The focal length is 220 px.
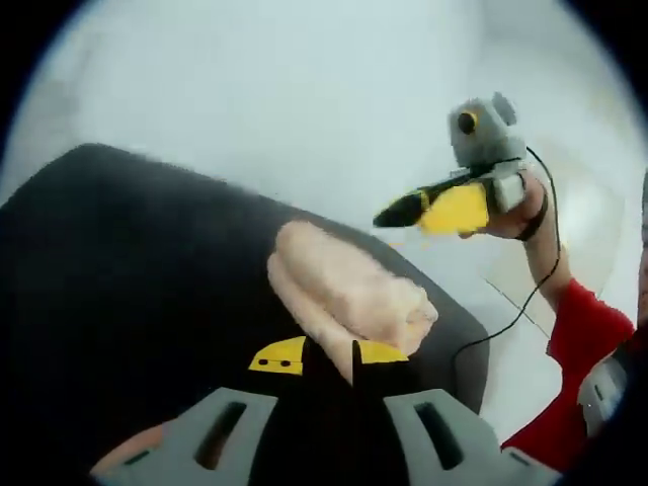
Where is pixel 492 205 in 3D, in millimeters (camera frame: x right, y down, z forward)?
(117, -29, 119)

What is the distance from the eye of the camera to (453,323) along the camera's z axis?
45.2 cm

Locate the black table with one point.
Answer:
[142, 263]

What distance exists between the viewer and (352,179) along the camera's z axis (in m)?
0.747

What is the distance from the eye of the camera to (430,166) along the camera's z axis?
942 millimetres

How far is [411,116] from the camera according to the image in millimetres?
710

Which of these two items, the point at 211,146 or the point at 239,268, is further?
the point at 211,146

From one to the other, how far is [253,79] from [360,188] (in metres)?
0.552

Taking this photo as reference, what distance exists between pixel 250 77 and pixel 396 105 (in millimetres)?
524

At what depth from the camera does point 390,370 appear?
0.246ft

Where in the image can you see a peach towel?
(344, 289)

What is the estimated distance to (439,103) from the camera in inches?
29.37

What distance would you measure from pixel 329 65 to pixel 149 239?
58.4cm

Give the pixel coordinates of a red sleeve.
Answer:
(572, 334)

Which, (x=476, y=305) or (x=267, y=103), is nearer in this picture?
(x=267, y=103)

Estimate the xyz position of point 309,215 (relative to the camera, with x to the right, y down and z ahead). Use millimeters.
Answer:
(-65, -96, 680)

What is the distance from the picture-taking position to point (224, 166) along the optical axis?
0.467 m

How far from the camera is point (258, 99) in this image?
16.15 inches

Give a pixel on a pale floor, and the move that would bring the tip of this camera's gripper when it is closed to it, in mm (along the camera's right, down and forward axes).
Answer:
(304, 91), offset (-64, -453, 332)

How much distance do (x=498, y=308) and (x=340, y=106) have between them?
94.7cm

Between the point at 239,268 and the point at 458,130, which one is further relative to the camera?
the point at 239,268
